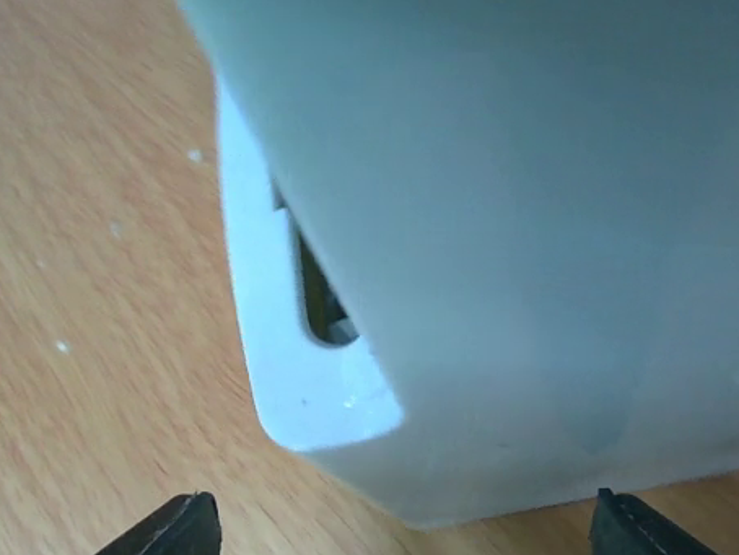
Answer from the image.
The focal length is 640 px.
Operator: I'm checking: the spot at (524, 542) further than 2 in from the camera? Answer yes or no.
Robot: Yes.
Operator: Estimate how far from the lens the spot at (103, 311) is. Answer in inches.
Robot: 6.7 in.
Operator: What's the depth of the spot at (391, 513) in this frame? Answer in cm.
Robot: 12.2 cm.
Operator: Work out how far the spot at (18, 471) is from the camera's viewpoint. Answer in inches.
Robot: 6.3 in.
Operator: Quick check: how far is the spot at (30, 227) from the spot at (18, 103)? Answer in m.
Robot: 0.048 m.
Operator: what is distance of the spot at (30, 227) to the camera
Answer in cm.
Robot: 18.9 cm.
